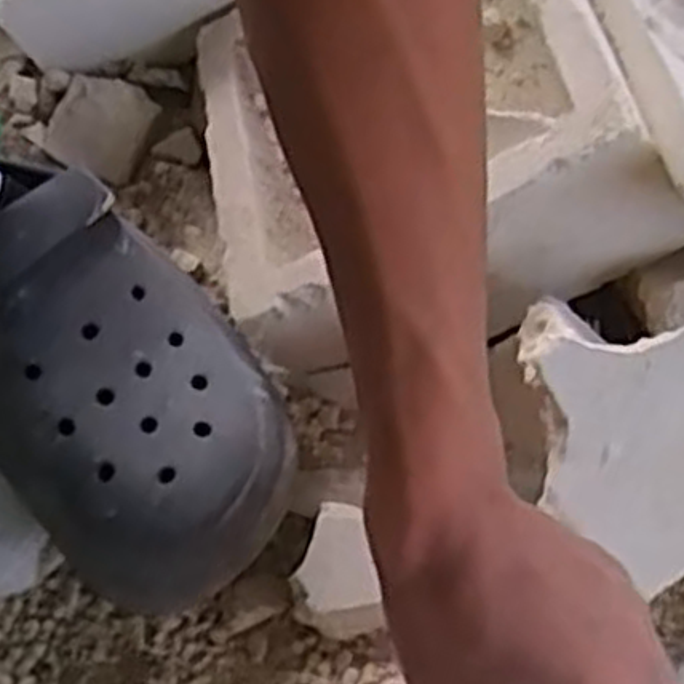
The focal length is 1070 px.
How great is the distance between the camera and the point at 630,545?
0.42m

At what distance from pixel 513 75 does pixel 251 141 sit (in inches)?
5.31

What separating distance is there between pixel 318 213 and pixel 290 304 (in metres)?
0.15

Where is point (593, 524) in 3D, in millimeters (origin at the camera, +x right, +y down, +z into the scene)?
(95, 67, 411)

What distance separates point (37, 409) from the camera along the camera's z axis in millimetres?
453

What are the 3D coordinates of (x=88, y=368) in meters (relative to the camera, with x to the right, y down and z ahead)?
(-0.106, 0.009, 0.461)

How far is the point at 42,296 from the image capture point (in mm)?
460

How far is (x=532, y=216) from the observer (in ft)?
1.47

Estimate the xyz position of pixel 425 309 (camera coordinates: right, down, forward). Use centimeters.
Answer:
(2.5, -1.0, 31.3)

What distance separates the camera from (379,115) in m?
0.29

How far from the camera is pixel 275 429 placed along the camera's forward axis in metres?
0.47

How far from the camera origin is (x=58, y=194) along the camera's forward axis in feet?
1.54

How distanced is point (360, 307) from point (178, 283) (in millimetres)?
197

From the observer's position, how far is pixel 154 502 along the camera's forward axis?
1.425ft

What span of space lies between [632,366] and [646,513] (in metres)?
0.06

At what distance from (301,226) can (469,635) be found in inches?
9.19

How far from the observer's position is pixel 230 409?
18.16 inches
